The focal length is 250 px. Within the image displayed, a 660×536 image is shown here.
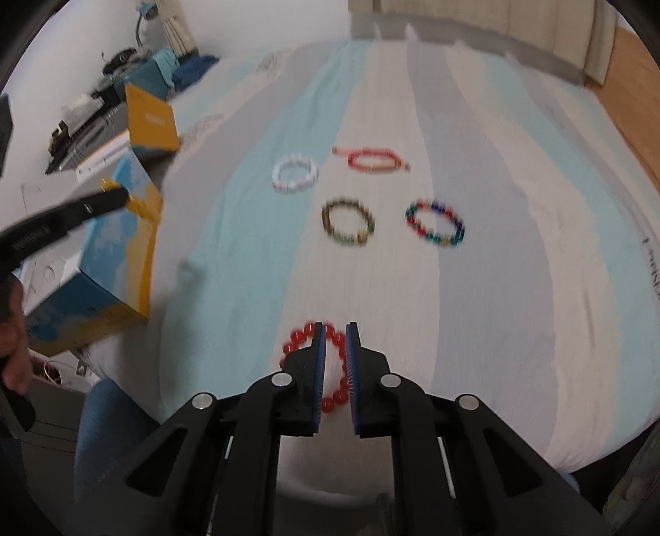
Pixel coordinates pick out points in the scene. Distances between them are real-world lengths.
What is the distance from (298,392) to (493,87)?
0.89 m

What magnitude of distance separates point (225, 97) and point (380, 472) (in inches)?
36.45

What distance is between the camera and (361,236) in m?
0.26

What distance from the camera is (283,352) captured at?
0.22 metres

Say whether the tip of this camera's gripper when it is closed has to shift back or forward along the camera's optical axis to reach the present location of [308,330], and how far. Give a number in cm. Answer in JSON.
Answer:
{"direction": "forward", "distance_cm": 9.4}

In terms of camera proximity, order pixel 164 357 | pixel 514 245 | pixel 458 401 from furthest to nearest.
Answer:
pixel 514 245
pixel 164 357
pixel 458 401

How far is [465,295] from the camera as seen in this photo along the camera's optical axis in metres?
0.22

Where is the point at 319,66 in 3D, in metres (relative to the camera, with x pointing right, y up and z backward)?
(-0.056, 0.665, -0.641)

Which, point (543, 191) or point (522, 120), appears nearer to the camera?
point (543, 191)

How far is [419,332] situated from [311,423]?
16.9 cm

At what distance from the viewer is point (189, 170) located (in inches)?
15.10

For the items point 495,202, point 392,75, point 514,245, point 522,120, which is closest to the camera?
point 514,245

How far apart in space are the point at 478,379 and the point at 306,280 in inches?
7.47

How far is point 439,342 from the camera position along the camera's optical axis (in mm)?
206

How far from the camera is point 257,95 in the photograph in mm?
565

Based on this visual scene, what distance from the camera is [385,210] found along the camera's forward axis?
28.4 cm

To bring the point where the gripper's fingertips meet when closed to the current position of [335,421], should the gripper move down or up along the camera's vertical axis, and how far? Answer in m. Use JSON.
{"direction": "down", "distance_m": 0.090}

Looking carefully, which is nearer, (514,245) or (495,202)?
(514,245)

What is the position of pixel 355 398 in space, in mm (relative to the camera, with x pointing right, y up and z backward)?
(6, -41, -73)

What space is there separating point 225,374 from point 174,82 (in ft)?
4.38

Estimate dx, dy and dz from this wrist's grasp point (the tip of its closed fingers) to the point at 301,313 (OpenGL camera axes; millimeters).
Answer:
(-34, -5, -104)

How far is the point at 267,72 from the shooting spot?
2.259 ft

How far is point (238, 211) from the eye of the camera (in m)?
0.31

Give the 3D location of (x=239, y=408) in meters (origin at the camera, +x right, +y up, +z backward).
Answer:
(-0.029, -0.042, -0.063)

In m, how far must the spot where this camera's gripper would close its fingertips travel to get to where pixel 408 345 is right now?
0.10

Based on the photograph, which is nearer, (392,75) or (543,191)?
(543,191)

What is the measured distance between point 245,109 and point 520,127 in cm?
66.2
